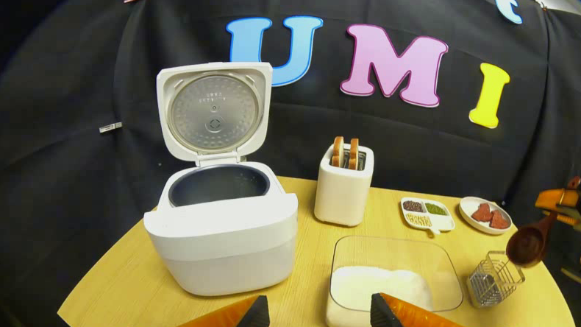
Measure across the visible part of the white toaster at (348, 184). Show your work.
Physical size ≈ 11.8 cm
Opposite edges: (318, 178), (368, 188)
Size in the image = sqrt((368 - 318)^2 + (188 - 178)^2) = 51 px
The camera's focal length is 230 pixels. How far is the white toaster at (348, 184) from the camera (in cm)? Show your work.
Distance = focal length * physical size / size in the image = 230 * 11.8 / 51 = 53.2 cm
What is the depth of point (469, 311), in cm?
33.2
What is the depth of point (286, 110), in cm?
73.9
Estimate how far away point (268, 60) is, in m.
0.65
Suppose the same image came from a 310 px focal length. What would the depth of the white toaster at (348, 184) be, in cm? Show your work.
Distance = focal length * physical size / size in the image = 310 * 11.8 / 51 = 71.7 cm
